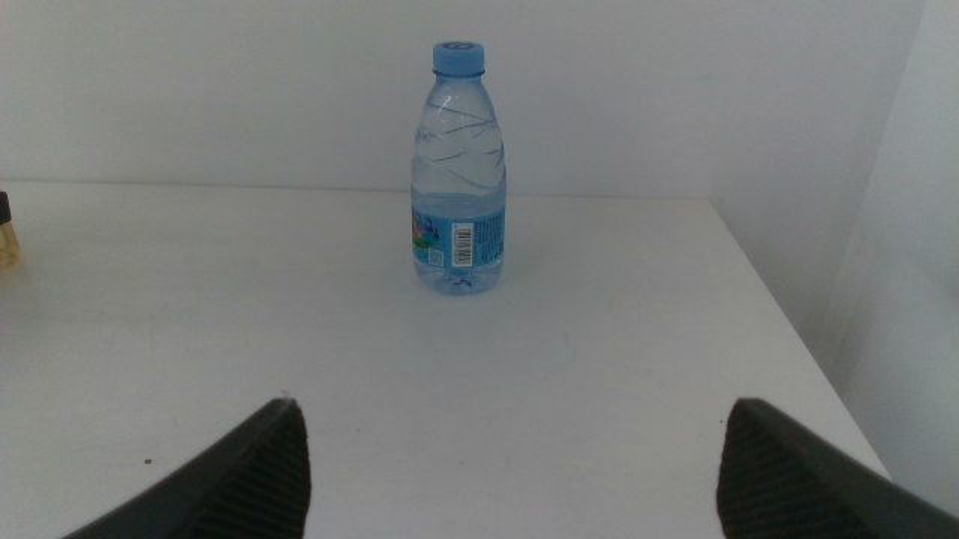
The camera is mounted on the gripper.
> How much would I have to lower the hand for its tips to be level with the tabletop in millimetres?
The tips are 161 mm up.
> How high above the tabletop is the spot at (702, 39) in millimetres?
It's 147 mm up.
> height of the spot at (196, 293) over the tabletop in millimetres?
Its height is 0 mm.
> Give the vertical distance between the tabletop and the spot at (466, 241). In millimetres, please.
Its height is 44 mm.
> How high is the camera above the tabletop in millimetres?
The camera is at 247 mm.
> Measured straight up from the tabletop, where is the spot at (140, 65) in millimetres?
It's 110 mm up.
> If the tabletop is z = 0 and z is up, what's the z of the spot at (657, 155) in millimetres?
It's 45 mm up.
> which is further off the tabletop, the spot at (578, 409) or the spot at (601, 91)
The spot at (601, 91) is higher.
